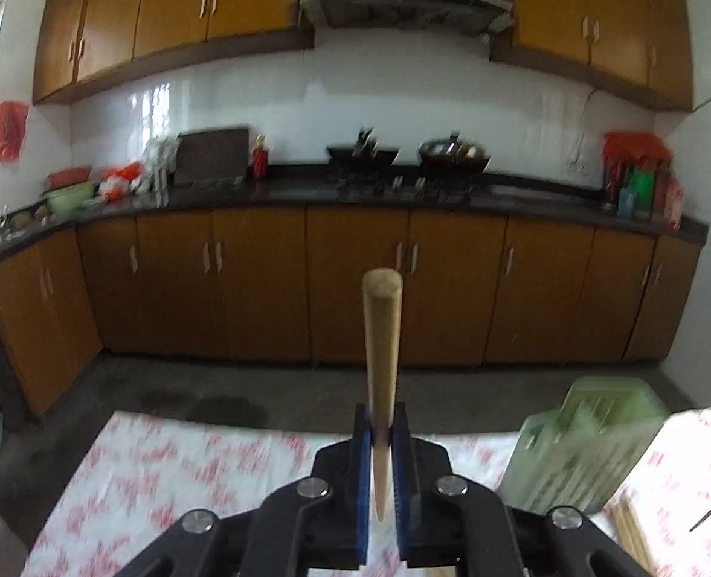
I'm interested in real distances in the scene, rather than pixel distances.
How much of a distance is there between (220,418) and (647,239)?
195.1 centimetres

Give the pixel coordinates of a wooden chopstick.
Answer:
(382, 346)

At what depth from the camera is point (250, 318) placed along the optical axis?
4.894ft

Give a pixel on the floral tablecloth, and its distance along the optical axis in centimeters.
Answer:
(157, 474), 33.7 centimeters

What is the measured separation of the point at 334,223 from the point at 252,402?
76.2 cm

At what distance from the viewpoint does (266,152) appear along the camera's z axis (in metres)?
1.74

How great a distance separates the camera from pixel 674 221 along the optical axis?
4.220ft

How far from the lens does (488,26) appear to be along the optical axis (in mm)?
1312

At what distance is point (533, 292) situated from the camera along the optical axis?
55.24 inches

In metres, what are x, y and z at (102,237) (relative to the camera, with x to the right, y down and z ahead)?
(-1.136, -0.255, 1.376)

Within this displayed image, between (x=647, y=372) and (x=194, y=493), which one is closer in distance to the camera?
(x=194, y=493)

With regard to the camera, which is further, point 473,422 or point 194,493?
point 473,422

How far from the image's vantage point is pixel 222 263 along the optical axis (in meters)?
1.41

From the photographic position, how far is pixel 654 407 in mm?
241

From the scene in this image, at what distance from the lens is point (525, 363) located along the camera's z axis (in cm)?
154.7

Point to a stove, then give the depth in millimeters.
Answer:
[400,183], 1472 millimeters

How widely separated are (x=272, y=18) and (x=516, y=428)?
190.6cm

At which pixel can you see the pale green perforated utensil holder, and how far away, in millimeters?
[581,448], 226 millimeters

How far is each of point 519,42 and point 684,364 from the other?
69.85 inches

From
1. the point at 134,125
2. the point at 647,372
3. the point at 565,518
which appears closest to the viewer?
the point at 565,518

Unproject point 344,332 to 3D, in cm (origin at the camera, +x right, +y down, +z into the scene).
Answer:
(-4.5, 18.0, 150.5)
